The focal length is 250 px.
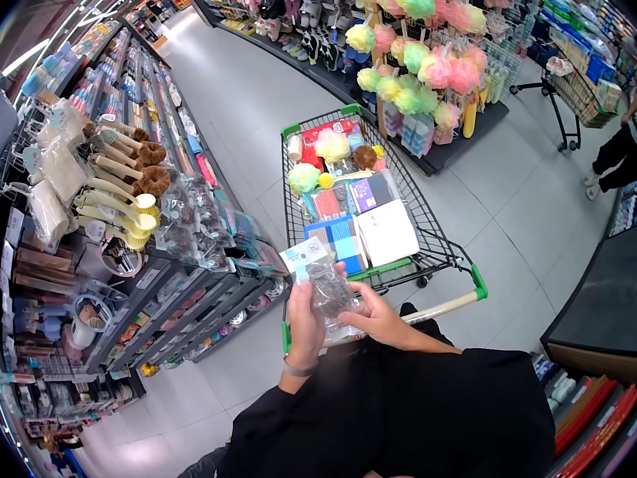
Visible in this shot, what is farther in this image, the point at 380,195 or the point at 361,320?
the point at 380,195

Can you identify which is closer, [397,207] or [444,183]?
[397,207]

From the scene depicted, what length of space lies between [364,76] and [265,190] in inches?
49.30

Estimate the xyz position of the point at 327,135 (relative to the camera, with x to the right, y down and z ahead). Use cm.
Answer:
(3.4, -39.6, 87.9)

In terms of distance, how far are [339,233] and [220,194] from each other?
127.0 centimetres

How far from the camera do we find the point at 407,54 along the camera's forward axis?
0.703 meters

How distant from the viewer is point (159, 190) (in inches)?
21.38

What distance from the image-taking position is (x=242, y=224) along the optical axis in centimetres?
109.7

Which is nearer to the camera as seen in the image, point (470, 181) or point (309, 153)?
point (309, 153)

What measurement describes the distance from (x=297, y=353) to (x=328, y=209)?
626 millimetres

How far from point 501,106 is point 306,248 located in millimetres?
2455

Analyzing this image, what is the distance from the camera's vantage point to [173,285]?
77.8 centimetres

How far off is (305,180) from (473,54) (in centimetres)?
87.3

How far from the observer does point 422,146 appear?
1280 mm

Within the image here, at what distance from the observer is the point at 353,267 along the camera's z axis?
818mm

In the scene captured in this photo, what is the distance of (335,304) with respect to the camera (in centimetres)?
34.6

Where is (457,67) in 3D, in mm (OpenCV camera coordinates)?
(511, -633, 627)

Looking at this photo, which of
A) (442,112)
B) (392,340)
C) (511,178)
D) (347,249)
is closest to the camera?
(392,340)

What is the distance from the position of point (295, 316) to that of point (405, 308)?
0.442m

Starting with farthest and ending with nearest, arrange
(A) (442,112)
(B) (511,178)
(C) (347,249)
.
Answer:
1. (B) (511,178)
2. (A) (442,112)
3. (C) (347,249)

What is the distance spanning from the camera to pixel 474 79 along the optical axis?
63.1cm

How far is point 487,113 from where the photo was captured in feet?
5.080

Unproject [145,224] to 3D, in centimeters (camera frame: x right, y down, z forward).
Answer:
(-40.3, -3.1, 46.5)
